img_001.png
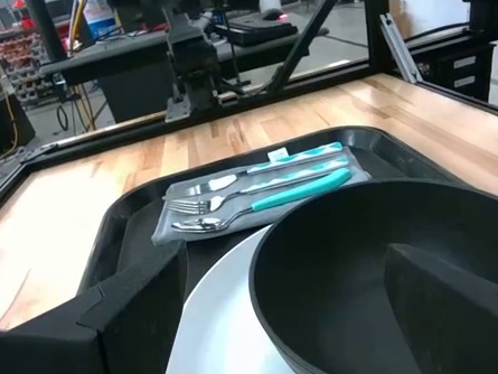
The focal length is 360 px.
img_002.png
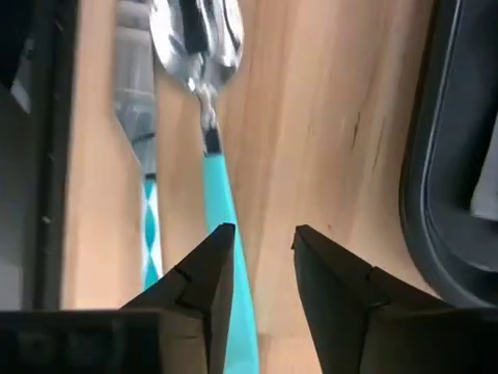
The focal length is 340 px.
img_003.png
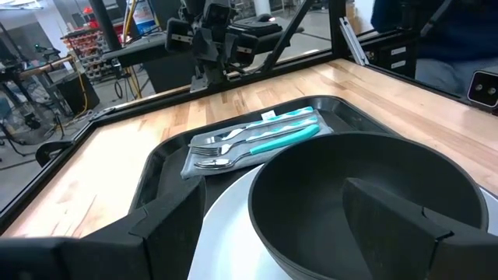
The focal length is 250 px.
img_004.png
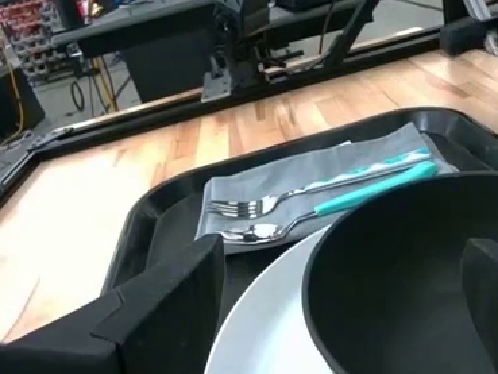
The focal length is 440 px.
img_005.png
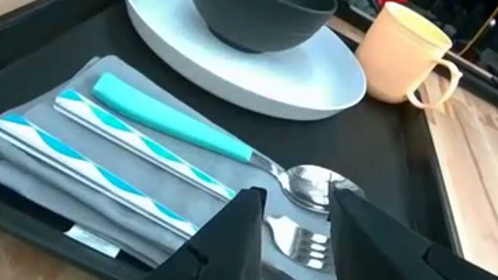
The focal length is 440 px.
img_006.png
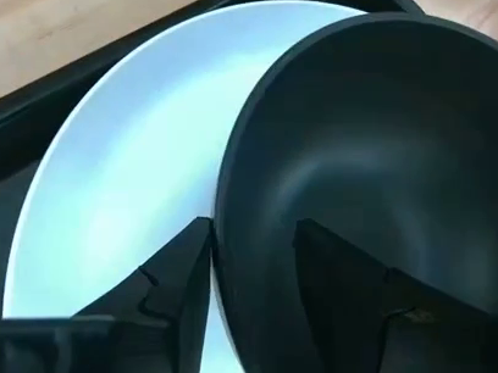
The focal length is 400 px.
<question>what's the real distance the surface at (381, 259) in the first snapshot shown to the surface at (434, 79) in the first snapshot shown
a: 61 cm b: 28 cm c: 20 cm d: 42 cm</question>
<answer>a</answer>
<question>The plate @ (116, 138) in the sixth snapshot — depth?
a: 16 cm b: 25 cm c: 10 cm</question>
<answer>a</answer>
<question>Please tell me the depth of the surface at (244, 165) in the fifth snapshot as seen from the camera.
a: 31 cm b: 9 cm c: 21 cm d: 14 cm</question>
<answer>a</answer>
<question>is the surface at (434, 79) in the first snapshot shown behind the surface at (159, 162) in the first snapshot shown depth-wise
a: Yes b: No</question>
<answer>a</answer>
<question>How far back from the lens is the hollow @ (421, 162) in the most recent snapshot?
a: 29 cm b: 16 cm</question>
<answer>b</answer>
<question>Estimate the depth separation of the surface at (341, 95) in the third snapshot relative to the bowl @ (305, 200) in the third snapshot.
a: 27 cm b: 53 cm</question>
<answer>a</answer>
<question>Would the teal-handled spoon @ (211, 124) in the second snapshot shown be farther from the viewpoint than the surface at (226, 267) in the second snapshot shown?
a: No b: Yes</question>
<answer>b</answer>
